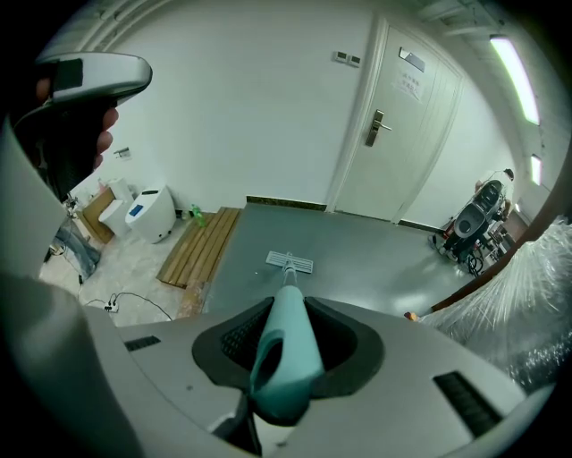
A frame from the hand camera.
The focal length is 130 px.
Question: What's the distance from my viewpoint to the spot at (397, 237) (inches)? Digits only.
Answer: 64.6

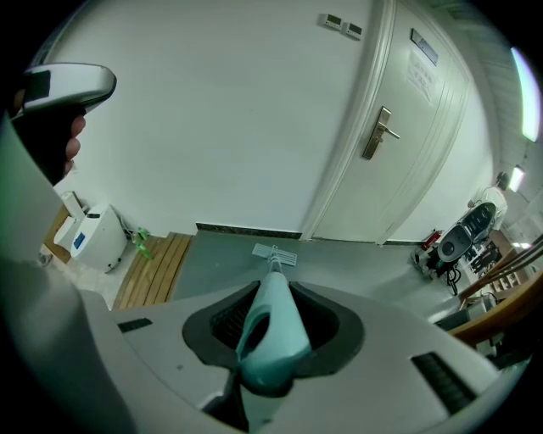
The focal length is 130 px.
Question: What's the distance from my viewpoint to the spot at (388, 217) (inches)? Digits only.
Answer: 46.6

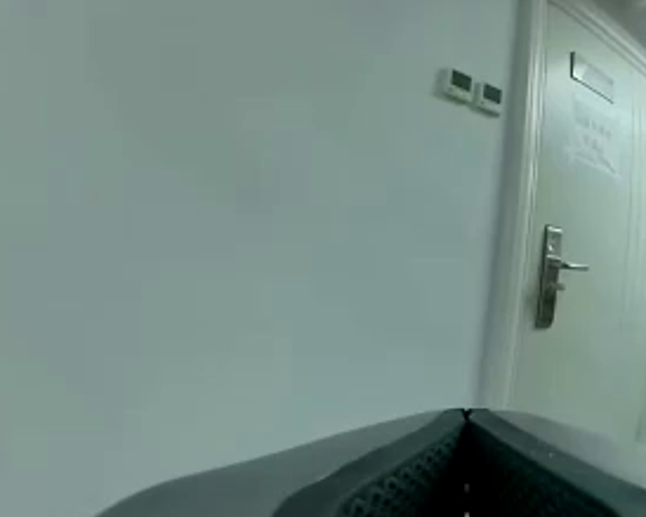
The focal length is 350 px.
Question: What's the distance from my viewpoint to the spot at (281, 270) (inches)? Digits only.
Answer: 36.2

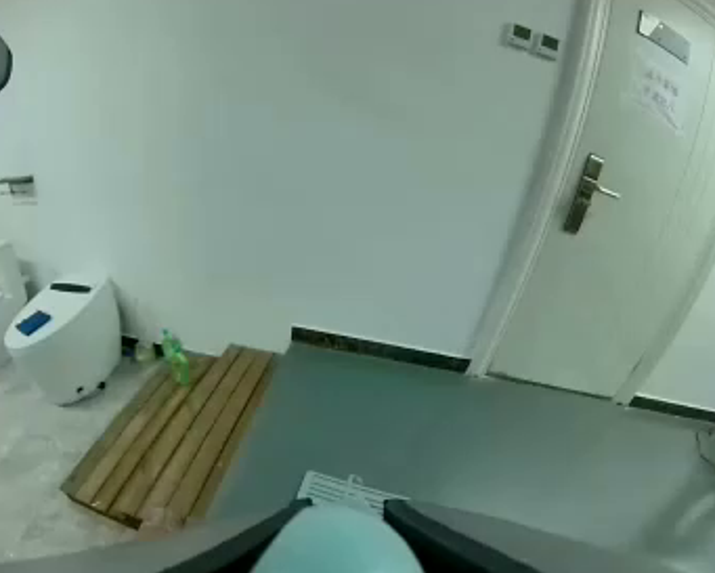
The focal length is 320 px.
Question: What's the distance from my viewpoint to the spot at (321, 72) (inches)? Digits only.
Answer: 50.7

